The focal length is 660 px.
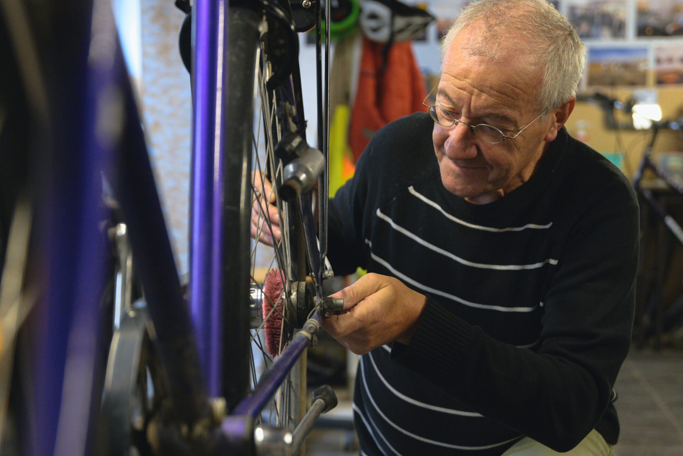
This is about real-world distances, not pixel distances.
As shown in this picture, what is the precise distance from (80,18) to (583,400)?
649mm

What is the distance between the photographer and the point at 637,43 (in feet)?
11.0

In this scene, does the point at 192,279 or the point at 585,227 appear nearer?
the point at 192,279

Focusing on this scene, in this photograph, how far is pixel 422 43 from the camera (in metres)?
3.51

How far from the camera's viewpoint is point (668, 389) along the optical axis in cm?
245

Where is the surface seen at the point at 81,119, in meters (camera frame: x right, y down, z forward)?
(-0.12, -0.05, 0.30)

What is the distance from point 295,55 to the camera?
2.03ft

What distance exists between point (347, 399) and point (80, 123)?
198cm

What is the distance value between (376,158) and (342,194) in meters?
0.10

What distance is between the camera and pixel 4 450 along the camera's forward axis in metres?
0.39

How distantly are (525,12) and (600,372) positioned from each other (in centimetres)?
46

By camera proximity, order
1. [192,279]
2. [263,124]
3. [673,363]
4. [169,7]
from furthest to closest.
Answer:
[673,363]
[169,7]
[263,124]
[192,279]

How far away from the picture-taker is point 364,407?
1.06 metres

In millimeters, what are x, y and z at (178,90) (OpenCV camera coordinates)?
(-487, -408, 2017)

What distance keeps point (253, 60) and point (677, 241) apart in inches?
121

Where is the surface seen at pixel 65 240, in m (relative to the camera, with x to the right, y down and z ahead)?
(-0.13, 0.01, 0.31)

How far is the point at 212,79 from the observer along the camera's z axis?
506 mm

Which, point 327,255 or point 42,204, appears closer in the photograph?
point 42,204

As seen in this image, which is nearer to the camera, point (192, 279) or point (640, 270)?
point (192, 279)

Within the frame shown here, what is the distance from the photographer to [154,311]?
1.30ft

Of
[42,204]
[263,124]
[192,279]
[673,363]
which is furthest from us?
[673,363]

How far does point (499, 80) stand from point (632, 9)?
9.80ft

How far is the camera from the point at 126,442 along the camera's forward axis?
1.16ft
